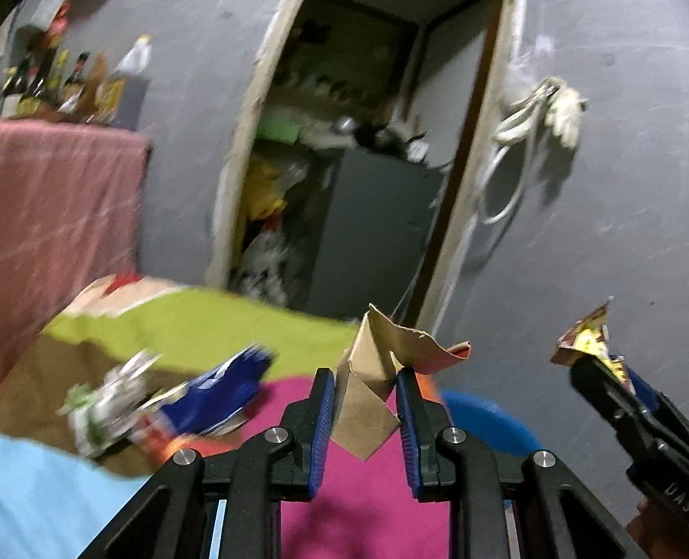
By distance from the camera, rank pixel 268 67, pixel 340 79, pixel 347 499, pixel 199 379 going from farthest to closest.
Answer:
pixel 340 79 → pixel 268 67 → pixel 199 379 → pixel 347 499

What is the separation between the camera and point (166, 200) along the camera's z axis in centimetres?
65.7

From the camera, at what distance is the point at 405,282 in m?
1.38

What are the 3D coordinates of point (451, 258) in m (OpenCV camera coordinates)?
(0.352, -0.072, 0.957)

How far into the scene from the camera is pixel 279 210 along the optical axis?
5.586 feet

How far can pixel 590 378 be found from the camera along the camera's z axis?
0.333ft

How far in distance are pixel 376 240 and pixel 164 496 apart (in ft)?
4.08

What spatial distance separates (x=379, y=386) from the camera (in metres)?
0.11

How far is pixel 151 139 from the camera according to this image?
1.923 ft

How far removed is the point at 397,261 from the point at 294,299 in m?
0.52

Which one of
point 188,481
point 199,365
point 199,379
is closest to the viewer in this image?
point 188,481

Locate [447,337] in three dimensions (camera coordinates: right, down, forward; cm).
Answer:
(38.0, 21.3, 105.9)

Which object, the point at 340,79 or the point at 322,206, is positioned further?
the point at 340,79

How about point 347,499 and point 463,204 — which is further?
point 463,204

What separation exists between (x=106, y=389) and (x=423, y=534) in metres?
0.24

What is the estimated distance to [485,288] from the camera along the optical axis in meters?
0.94

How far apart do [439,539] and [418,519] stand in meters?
0.03

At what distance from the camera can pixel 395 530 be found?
16.0cm

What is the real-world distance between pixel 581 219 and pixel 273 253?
1.47m

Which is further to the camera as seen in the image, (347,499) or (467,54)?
(467,54)

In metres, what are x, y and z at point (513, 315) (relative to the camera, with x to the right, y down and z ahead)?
(0.507, 0.102, 0.810)

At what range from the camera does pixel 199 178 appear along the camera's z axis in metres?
0.67

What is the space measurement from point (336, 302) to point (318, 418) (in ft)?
4.02
